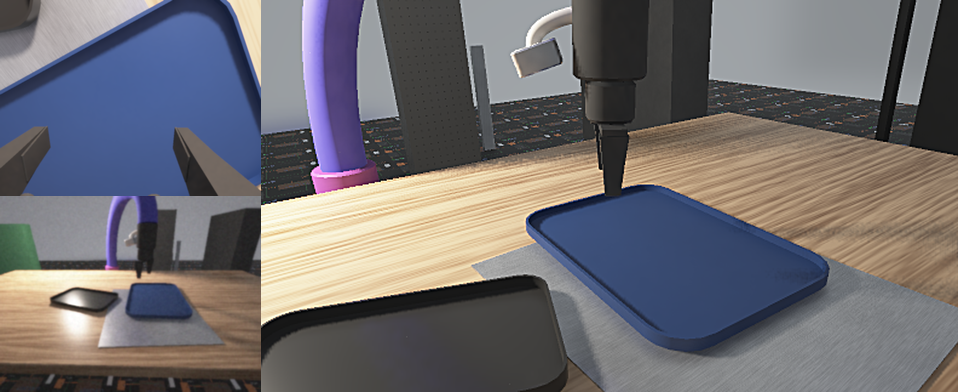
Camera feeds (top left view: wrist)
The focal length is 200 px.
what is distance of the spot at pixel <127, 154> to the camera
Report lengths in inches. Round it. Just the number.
8
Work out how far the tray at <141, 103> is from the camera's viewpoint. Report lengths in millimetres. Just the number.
188
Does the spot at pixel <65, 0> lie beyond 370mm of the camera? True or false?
false
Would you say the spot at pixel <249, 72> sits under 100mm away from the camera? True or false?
false
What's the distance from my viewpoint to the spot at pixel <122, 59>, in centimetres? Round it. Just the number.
18
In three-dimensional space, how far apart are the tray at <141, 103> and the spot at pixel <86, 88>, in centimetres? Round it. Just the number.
5
